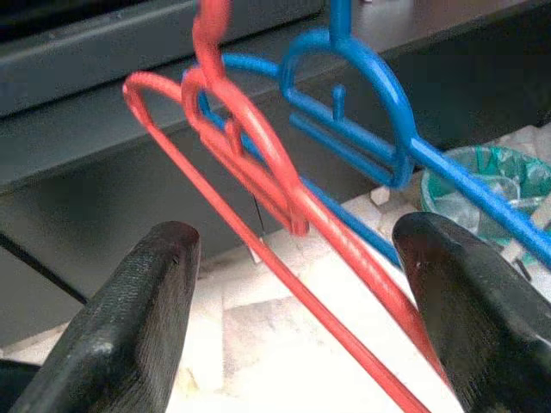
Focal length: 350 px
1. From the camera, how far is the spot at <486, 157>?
775 mm.
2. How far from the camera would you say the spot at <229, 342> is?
It's about 832 mm away.
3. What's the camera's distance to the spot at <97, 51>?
The camera is 560 mm from the spot at <97, 51>.
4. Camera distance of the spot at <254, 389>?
It's 761 mm away.
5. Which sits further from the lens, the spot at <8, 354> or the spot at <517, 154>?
The spot at <8, 354>.
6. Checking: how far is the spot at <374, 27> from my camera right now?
The camera is 591 mm from the spot at <374, 27>.
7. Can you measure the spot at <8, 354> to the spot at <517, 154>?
Roughly 1288 mm in a straight line.
